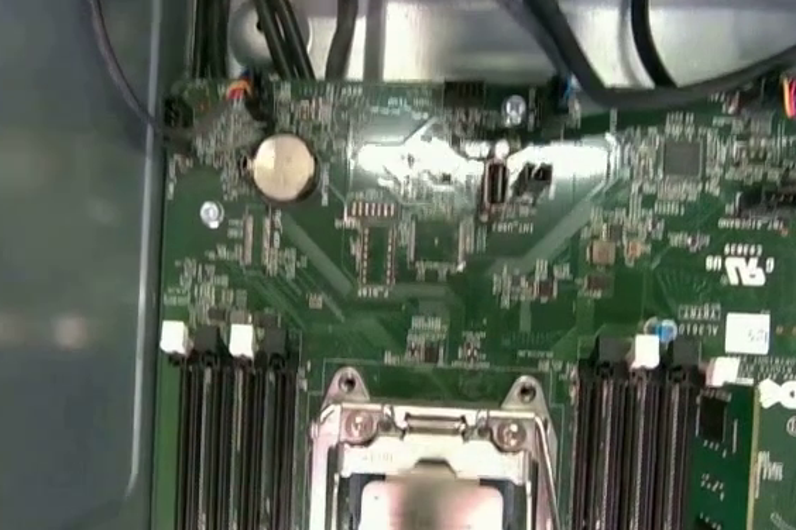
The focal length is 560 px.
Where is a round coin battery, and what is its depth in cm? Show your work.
Pixel: (284, 168)
Opposite edges: (259, 142), (309, 192)
Size in the image = √((309 − 259)² + (192 − 142)²) = 71 px
Actual size ≈ 2.2 cm
Distance from the camera = focal length × actual size ÷ size in the image = 560 × 2.2 ÷ 71 = 17.4 cm
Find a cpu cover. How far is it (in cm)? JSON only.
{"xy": [429, 420], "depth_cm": 17.0}
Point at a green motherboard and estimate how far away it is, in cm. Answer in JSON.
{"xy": [415, 282], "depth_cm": 17.6}
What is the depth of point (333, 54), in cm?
19.0
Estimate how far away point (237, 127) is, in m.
0.179
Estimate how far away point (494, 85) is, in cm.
17.4
